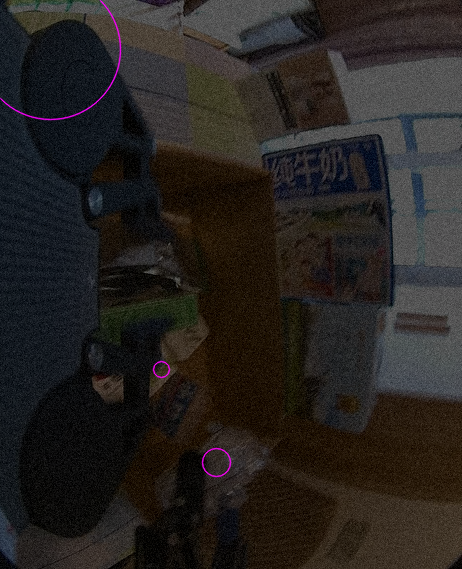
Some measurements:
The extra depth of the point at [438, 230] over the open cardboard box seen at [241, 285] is 1.80 metres.
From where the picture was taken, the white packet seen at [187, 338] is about 0.31 metres away.
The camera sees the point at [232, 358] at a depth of 0.32 metres.
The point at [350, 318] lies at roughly 0.42 metres from the camera.
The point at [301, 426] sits 0.70 metres from the camera.
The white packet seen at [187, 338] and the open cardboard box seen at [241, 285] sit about 0.09 metres from each other.
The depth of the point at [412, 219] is 2.27 metres.
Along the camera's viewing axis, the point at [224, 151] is 0.38 metres out.
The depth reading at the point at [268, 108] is 0.38 metres.
